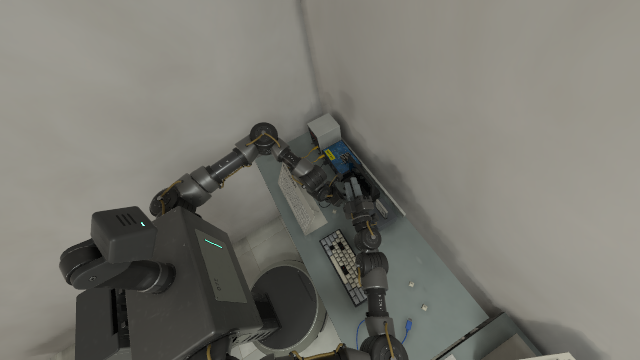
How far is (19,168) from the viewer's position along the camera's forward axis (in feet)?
2.627

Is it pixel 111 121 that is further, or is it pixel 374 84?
pixel 111 121

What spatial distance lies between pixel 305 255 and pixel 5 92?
3.606 feet

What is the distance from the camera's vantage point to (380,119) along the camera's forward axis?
2.756 ft

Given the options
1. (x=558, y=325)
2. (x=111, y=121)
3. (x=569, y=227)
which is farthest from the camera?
(x=111, y=121)

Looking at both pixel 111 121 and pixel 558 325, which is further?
pixel 111 121

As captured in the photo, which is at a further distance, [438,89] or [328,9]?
[328,9]

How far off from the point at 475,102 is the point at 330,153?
29.97 inches

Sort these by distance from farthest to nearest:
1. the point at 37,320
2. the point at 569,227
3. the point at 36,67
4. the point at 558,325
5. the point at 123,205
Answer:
1. the point at 37,320
2. the point at 123,205
3. the point at 36,67
4. the point at 558,325
5. the point at 569,227

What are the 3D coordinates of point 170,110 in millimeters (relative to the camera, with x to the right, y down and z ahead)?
(-617, -287, 925)

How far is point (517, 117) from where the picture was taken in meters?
0.416

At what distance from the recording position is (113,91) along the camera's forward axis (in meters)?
0.786

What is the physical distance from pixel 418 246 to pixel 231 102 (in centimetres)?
104.7

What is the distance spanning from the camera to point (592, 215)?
395 mm

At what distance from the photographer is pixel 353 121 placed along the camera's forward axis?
1.061 metres

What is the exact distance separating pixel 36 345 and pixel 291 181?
217.6 centimetres

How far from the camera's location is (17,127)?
0.723m

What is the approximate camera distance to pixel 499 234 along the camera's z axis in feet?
2.032

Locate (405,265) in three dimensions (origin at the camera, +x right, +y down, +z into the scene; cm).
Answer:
(34.9, 34.9, 91.5)

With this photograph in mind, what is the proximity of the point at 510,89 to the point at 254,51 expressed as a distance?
35.20 inches

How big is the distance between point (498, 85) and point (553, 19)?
117mm

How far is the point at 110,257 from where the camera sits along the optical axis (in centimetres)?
37.0

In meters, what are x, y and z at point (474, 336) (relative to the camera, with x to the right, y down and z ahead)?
(0.531, 0.538, 0.770)
